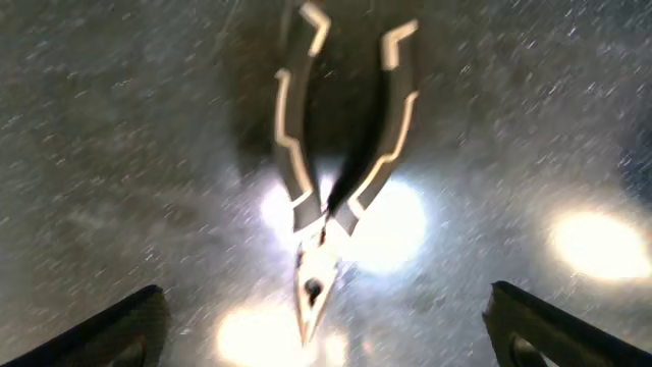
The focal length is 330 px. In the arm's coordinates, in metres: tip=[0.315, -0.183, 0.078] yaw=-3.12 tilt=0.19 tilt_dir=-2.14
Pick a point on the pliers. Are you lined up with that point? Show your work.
Pliers: at (324, 224)
Spot straight below the gripper: (314, 227)
Gap right in the picture ~ 0.005 m
Gap up in the picture ~ -0.001 m
Picture right, in the arm's axes = (cos(yaw), sin(yaw)) = (cos(-3.12), sin(-3.12)) = (-1.000, -0.022)
Picture up, in the arm's axes = (-sin(yaw), cos(yaw)) = (0.022, -1.000)
Move = gap right * picture right + gap up * picture up = 0.005 * (-1.000, -0.022) + (-0.001) * (0.022, -1.000) = (-0.005, 0.001) m
New position = tip + move = (0.315, -0.183) + (-0.005, 0.001) = (0.310, -0.182) m
Length of the move = sqrt((-0.005)**2 + 0.001**2) = 0.005 m
Lined up (within 0.02 m)? 0.005 < 0.02, so yes
